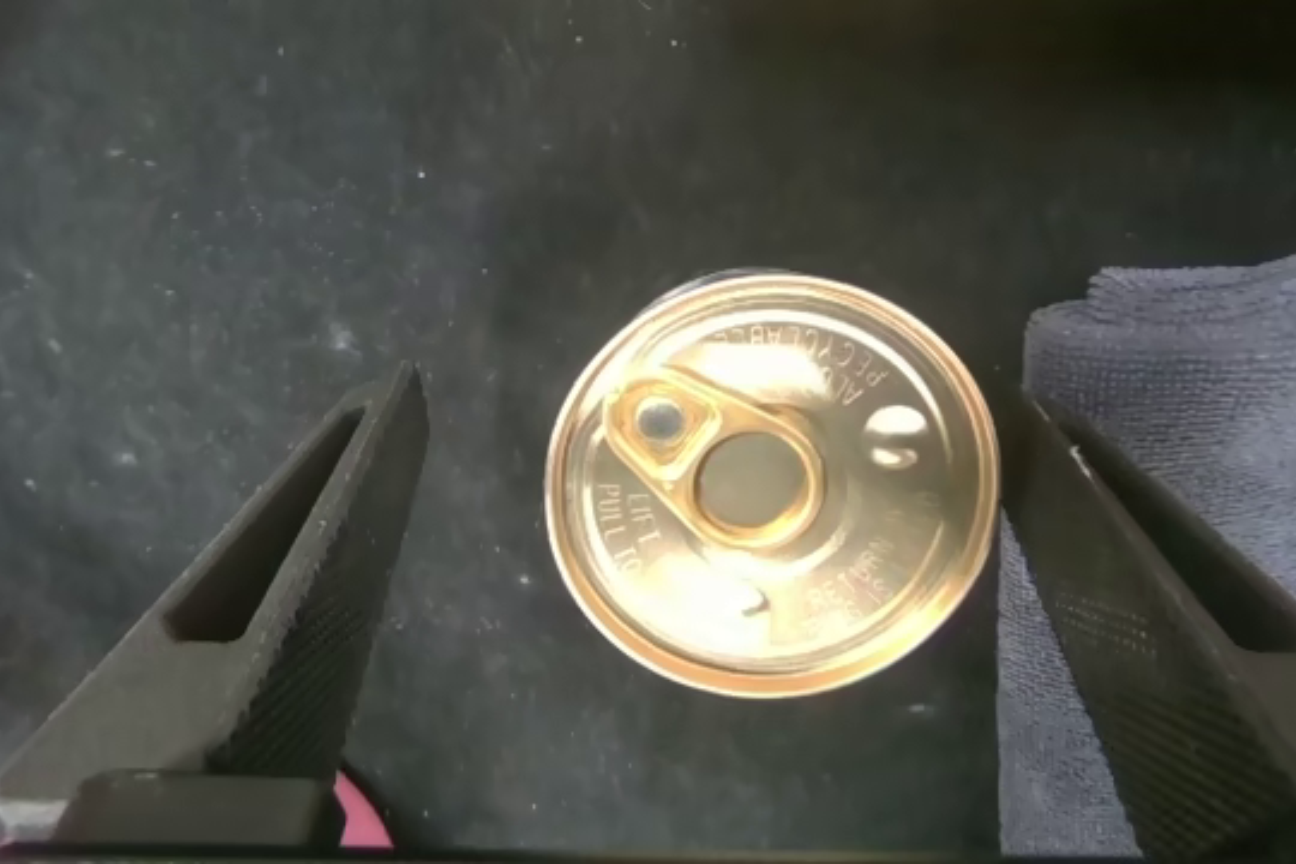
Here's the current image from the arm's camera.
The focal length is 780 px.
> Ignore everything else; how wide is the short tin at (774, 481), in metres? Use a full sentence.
From the image, the width of the short tin at (774, 481) is estimated at 0.065 m.
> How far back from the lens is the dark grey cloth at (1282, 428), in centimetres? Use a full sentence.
The range from the camera to the dark grey cloth at (1282, 428) is 11.9 cm.
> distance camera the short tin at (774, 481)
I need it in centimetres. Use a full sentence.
The short tin at (774, 481) is at a depth of 11.3 cm.
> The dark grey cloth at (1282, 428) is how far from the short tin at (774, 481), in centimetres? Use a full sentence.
In the real scene, the short tin at (774, 481) and the dark grey cloth at (1282, 428) are separated by 8.0 cm, point to point.
